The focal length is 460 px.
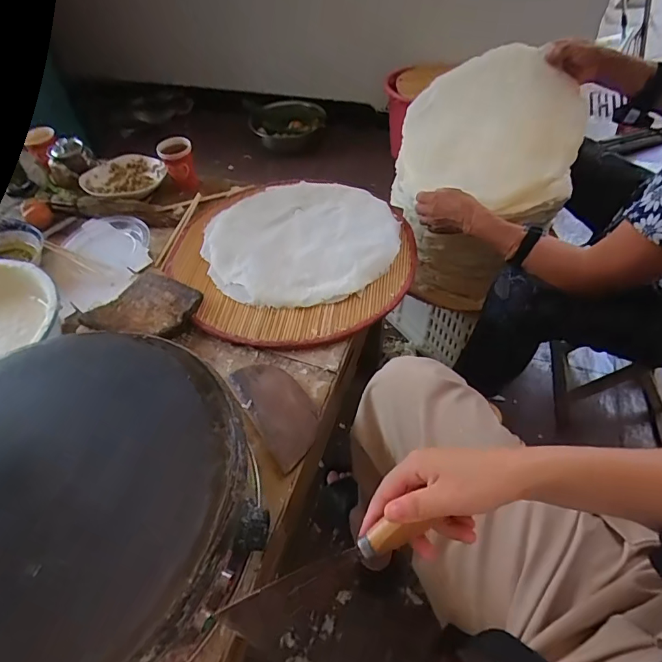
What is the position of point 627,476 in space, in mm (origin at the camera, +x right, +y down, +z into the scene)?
(222, 108, 340)

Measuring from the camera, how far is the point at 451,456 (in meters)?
0.351

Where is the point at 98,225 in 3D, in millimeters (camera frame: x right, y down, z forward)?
(-477, -216, 936)

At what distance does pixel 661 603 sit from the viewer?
36.0 cm

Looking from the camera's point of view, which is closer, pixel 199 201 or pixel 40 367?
pixel 40 367

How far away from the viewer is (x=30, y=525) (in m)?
0.394

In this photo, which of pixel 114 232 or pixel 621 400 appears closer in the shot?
pixel 114 232

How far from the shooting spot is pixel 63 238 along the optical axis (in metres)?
0.920

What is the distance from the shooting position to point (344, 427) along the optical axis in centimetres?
110.8

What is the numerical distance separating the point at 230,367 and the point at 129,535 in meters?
0.320

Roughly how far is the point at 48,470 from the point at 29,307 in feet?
1.328

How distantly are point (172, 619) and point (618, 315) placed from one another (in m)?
0.744

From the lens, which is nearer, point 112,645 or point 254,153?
point 112,645

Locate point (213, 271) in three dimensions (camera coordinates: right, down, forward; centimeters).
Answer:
(-20.5, -10.4, 79.7)

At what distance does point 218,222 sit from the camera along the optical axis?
0.864 meters

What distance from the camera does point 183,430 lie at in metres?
0.447

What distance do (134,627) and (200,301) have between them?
485 mm

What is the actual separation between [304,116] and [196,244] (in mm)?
1568

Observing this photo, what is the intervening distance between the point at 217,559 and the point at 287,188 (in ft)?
2.456

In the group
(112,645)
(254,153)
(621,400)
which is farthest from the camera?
(254,153)

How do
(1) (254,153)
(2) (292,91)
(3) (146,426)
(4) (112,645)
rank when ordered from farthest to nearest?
(2) (292,91)
(1) (254,153)
(3) (146,426)
(4) (112,645)

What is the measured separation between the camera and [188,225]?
90.6cm

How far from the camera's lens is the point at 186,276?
31.71 inches
